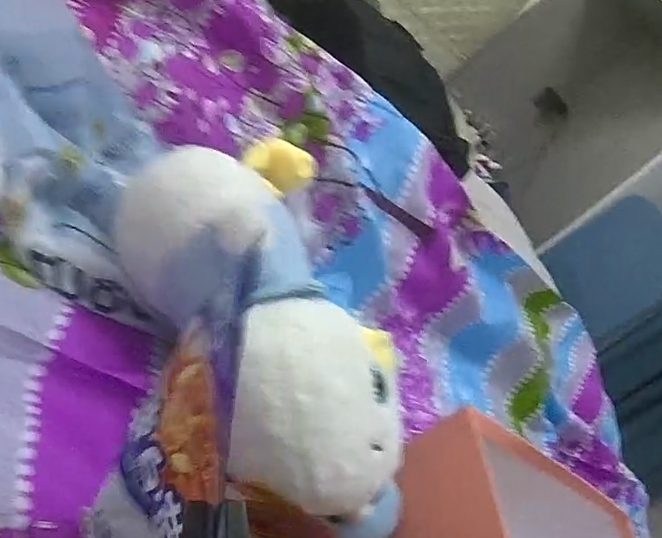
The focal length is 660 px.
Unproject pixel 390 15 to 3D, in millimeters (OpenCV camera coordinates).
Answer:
(192, -741, 1830)

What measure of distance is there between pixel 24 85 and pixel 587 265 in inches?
71.94

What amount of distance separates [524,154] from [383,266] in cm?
176.6

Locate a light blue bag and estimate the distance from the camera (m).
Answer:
(33, 66), 0.347 m

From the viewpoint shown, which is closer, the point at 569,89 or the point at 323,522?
the point at 323,522

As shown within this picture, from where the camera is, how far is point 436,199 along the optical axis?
710mm

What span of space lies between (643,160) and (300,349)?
190.6 cm

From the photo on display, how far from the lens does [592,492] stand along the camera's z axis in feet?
1.737

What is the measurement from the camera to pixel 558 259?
6.488ft

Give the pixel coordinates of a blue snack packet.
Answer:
(197, 419)

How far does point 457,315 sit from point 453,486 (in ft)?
1.146

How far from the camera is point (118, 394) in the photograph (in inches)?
13.61

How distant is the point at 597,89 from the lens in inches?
83.40

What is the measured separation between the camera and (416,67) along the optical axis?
3.254ft

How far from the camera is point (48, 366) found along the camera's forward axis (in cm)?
32.0

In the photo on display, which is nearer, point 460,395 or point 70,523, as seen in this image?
point 70,523

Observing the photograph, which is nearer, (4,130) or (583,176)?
(4,130)

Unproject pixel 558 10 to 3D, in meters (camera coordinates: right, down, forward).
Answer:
(0.761, -0.852, 1.951)

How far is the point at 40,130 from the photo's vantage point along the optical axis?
33.6 cm
